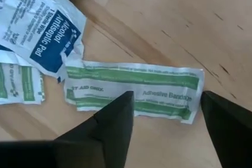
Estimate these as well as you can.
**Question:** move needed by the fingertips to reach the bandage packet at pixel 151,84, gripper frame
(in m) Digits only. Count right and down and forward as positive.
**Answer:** (-0.011, -0.007, +0.003)

